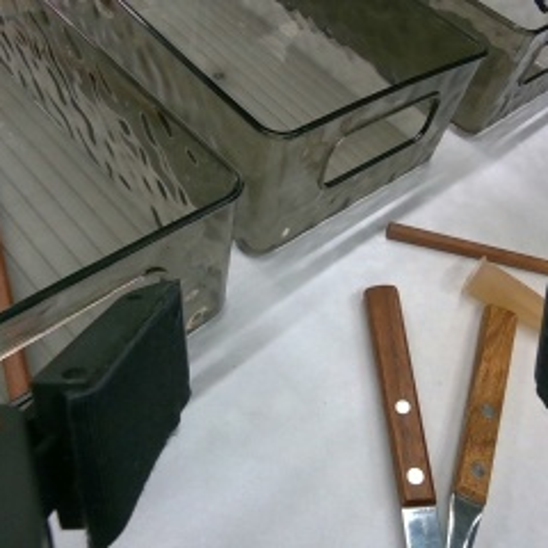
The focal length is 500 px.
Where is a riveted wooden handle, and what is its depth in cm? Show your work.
Location: (387, 323)
Edges: (380, 285), (418, 506)
Size in pixels = sqrt((418 - 380)^2 + (506 - 285)^2) = 224 px
Physical size ≈ 9.6 cm
Distance = focal length * physical size / size in pixels = 500 * 9.6 / 224 = 21.4 cm
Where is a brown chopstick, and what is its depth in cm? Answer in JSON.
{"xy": [400, 234], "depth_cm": 27.0}
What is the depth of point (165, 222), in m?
0.228
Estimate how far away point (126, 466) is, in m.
0.073
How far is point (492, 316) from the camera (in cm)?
24.2
